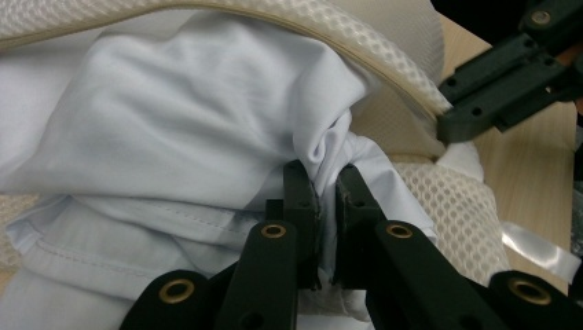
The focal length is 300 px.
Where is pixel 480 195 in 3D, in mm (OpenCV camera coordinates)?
(78, 13, 122)

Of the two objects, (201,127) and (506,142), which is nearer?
(201,127)

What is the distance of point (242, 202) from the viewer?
0.10 m

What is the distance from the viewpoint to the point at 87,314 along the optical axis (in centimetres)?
10.1

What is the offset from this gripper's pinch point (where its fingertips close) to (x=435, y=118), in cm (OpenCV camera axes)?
(4.5, -2.5, 0.0)

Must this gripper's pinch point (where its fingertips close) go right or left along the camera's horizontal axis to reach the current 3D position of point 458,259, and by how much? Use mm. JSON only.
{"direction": "right", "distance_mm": 47}

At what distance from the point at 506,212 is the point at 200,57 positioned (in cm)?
22.4

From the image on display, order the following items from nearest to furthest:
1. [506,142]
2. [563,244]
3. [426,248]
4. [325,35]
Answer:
1. [426,248]
2. [325,35]
3. [563,244]
4. [506,142]

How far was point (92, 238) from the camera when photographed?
3.98 inches

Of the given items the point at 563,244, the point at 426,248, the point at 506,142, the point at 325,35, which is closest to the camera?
the point at 426,248

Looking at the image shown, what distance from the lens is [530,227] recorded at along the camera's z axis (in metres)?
0.21

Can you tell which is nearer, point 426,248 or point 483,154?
point 426,248

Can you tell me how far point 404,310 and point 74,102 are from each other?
10.2 centimetres

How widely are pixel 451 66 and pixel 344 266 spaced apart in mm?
259

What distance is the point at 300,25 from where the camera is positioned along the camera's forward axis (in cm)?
8.1

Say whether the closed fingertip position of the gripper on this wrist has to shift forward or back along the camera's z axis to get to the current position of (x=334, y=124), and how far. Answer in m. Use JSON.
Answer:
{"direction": "back", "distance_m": 0.022}

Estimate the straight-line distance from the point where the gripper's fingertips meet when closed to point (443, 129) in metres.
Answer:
0.05

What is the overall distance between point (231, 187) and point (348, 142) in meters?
0.04

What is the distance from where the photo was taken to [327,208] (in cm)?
8.7

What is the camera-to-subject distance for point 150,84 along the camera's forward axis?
3.49 inches

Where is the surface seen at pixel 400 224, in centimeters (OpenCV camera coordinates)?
(2.6, 1.4, 7.1)

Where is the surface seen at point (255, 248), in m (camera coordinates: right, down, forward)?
(-0.008, 0.018, 0.064)

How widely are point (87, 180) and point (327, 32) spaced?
8.5 cm

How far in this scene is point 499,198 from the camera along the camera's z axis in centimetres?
21.1

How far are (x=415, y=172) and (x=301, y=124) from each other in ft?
0.20

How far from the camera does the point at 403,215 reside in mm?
96
